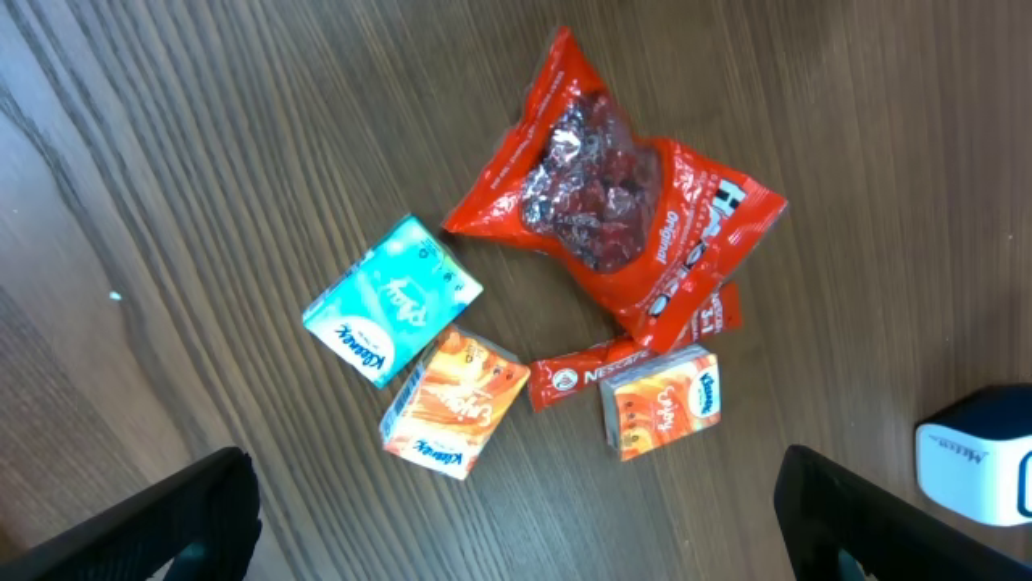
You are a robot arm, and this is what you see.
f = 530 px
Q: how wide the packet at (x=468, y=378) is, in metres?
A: 0.054 metres
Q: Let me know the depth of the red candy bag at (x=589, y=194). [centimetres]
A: 26.3 centimetres
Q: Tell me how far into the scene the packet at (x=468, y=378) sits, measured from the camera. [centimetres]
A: 27.6 centimetres
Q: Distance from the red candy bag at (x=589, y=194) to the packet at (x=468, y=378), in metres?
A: 0.113 metres
